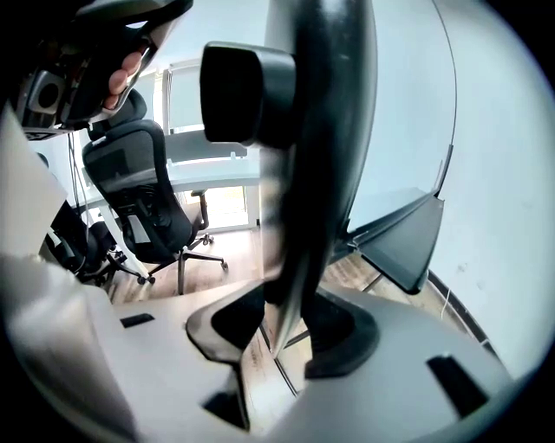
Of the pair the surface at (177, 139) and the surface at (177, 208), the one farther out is the surface at (177, 139).
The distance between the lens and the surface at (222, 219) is 1438 millimeters.
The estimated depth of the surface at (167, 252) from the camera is 542 millimeters.
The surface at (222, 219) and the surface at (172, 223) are 878 millimeters apart.
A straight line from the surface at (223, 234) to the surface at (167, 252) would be 770 millimeters long.
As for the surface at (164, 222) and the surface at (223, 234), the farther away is the surface at (223, 234).
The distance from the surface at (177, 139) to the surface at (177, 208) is 708 millimeters.
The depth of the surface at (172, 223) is 567 millimeters.
